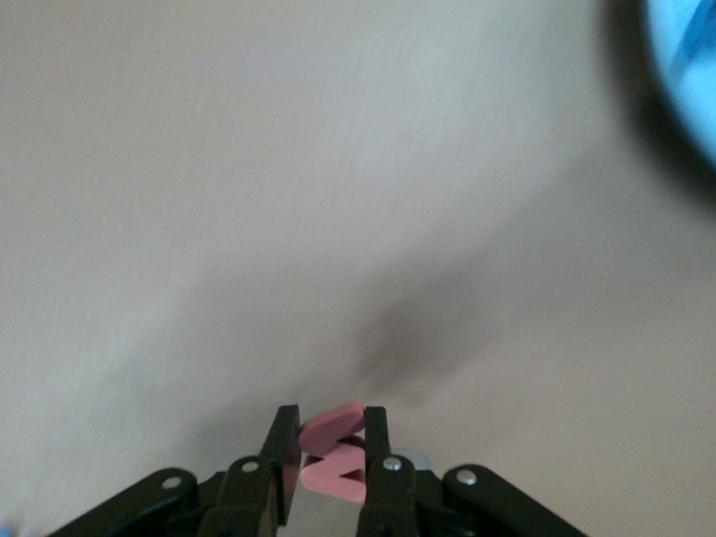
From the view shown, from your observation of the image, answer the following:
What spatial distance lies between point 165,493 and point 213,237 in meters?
0.115

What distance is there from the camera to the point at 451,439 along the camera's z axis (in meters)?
0.203

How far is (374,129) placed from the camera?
187 millimetres

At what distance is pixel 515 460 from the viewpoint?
20.4 centimetres

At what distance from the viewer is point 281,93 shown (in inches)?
7.31

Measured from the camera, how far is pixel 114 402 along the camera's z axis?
0.203 meters

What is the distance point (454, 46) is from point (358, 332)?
5.16 inches

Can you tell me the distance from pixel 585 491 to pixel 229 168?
22.5 cm

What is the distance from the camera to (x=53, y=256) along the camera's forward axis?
19.5 cm

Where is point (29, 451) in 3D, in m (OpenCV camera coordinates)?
(-0.159, 0.087, 0.206)

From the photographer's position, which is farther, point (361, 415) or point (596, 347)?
point (596, 347)

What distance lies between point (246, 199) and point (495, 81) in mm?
119

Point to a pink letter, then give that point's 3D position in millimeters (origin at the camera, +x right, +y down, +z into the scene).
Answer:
(336, 432), at (-8, 54, 143)

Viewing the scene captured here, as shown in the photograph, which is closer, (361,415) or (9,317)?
(361,415)

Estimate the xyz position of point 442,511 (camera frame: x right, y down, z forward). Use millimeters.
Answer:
(20, 59, 105)

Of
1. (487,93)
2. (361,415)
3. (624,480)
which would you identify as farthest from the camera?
(624,480)

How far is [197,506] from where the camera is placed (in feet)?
0.352

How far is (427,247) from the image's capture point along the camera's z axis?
19.3 centimetres
